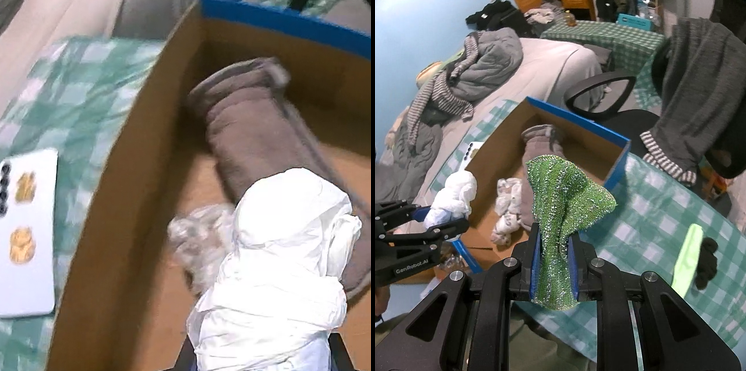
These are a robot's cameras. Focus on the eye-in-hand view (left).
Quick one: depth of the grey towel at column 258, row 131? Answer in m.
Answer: approx. 0.272m
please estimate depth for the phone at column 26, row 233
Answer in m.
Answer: approx. 0.319m
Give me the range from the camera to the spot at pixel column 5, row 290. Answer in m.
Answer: approx. 0.303m
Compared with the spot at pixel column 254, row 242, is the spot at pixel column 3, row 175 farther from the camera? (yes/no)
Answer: yes
